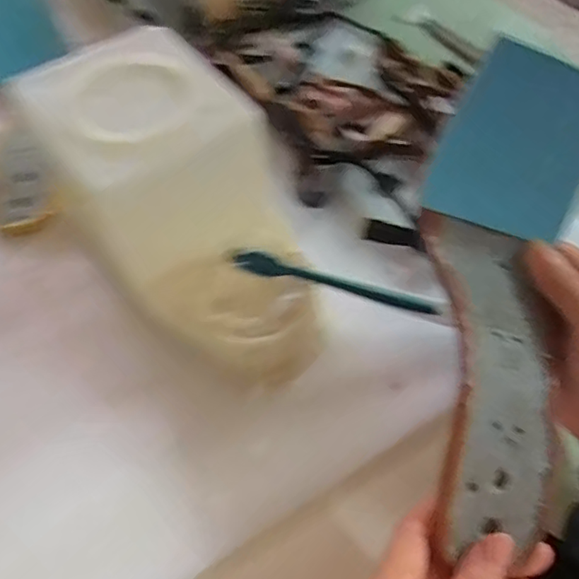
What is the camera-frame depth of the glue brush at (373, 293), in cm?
31.4
